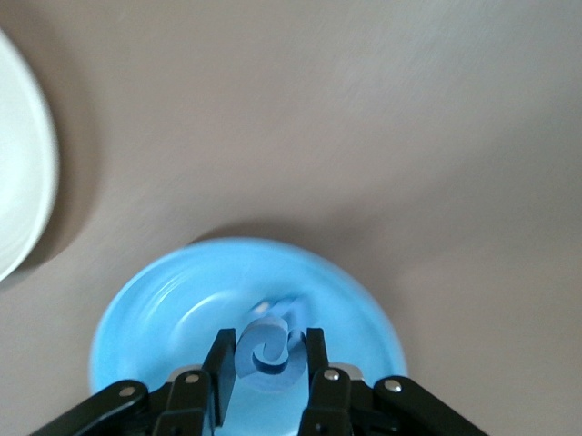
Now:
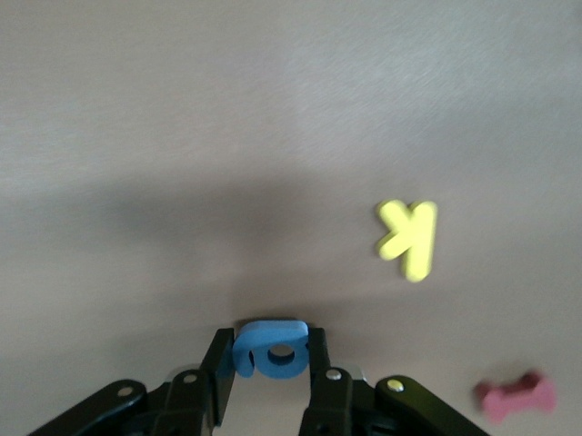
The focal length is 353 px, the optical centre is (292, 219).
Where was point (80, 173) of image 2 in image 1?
[499, 80]
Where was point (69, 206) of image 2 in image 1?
[496, 109]
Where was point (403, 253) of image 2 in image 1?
out of view
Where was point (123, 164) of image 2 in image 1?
[531, 60]
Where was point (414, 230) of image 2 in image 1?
out of view
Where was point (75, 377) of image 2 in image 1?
[524, 244]
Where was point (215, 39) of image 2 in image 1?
out of view
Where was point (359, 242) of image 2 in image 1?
out of view
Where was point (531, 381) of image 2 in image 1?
out of view
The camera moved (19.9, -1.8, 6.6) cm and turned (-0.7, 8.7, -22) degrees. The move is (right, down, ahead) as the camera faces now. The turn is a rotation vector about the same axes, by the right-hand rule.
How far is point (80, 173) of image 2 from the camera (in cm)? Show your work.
Match in image 1: (499, 80)
Lens distortion: small
Without the rotation = (499, 80) rotated by (0.7, -8.7, 22) degrees = (468, 158)
Disparity in x = 468 - 80 = 388 px
Pixels from centre = 468 - 292 = 176 px
Depth = (focal length * move right - pixels from centre * move ahead) / disparity = (353 * 19.9 - 176 * 6.6) / 388 = (7024.7 - 1161.6) / 388 = 5863.1 / 388 = 15.1 cm
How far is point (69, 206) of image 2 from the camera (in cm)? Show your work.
Match in image 1: (496, 109)
Lens distortion: small
Without the rotation = (496, 109) rotated by (0.7, -8.7, 22) degrees = (456, 182)
Disparity in x = 456 - 69 = 387 px
Pixels from centre = 456 - 292 = 164 px
Depth = (focal length * move right - pixels from centre * move ahead) / disparity = (353 * 19.9 - 164 * 6.6) / 387 = (7024.7 - 1082.4) / 387 = 5942.3 / 387 = 15.4 cm
